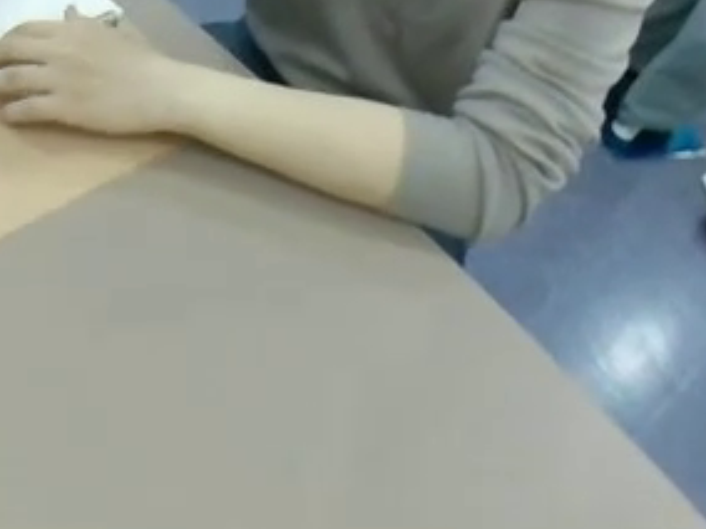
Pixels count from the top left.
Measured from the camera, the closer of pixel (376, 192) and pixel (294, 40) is pixel (376, 192).
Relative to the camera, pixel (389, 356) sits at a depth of 0.591 m.
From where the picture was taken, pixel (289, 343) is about 0.577 m away.
